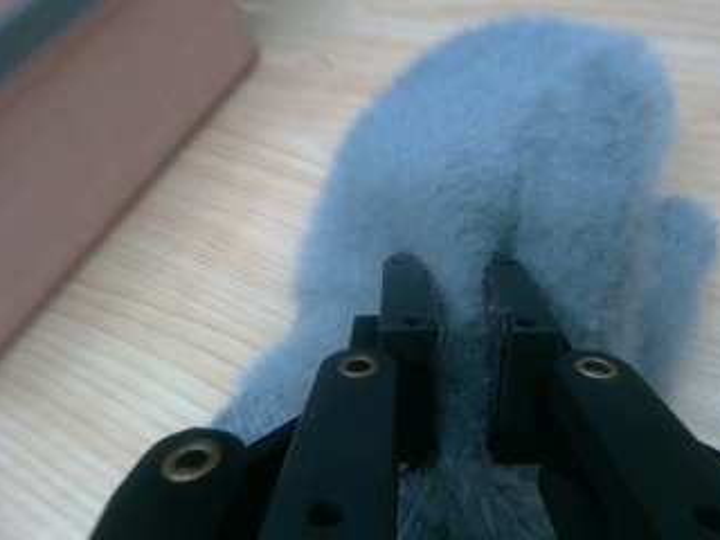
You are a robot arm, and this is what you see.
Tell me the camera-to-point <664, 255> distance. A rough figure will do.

131 millimetres

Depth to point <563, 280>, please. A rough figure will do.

95 millimetres

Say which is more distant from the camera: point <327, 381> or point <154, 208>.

point <154, 208>

